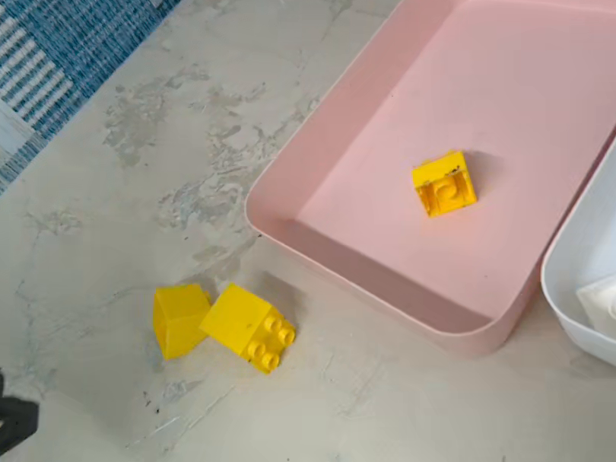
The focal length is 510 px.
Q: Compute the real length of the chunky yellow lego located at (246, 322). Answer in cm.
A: 4.8 cm
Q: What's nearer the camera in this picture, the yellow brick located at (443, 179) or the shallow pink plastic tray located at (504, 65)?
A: the yellow brick
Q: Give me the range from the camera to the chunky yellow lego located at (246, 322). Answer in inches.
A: 11.5 in
